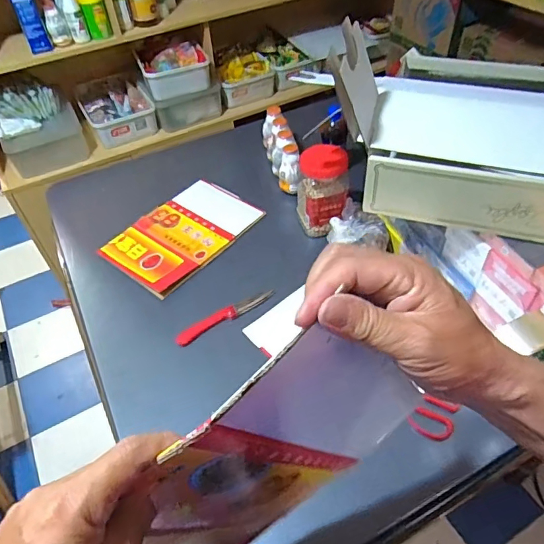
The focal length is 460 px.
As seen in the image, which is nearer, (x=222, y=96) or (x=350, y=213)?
(x=350, y=213)

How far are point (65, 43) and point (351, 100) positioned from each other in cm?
118.4

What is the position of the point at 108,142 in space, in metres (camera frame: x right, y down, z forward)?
(-0.552, -0.438, 1.544)

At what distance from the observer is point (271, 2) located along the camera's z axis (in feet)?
5.818

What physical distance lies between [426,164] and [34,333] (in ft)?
5.207

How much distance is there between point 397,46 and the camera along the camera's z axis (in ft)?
5.867

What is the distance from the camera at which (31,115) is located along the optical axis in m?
1.465

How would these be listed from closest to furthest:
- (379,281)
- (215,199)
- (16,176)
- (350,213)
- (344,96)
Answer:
(379,281)
(344,96)
(350,213)
(215,199)
(16,176)

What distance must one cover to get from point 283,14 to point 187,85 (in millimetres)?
546

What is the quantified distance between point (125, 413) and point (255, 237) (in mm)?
453

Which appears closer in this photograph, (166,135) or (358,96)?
(358,96)

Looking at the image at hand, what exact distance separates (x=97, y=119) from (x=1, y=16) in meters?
0.440

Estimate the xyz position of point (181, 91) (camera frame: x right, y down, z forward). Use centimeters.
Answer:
(-31.7, -63.1, 159.7)

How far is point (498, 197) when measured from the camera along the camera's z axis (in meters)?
0.614

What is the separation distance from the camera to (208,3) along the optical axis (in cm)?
168.7

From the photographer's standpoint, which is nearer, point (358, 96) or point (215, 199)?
point (358, 96)

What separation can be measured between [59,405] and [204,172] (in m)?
0.975

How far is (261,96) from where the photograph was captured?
1775 mm

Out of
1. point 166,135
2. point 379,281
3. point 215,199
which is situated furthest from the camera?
point 166,135

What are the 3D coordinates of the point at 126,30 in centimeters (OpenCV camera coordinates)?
(-46.2, -76.8, 145.1)

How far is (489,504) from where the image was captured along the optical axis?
1.254m

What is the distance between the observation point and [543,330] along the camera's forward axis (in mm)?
578

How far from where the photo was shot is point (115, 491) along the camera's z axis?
0.228m
